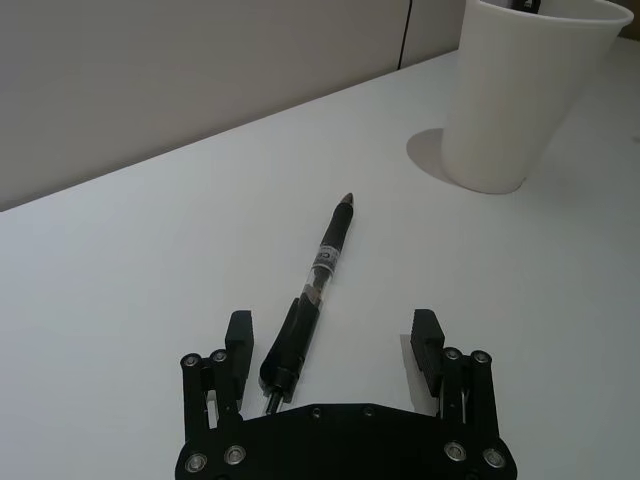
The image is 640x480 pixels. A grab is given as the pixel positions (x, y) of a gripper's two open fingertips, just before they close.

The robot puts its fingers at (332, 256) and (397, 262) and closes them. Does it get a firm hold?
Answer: No

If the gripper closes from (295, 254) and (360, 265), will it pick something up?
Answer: Yes

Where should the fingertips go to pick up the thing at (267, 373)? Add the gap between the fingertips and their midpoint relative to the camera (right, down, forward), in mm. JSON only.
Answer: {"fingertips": [[290, 264], [355, 281]], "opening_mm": 33, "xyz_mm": [2, 15, 195]}

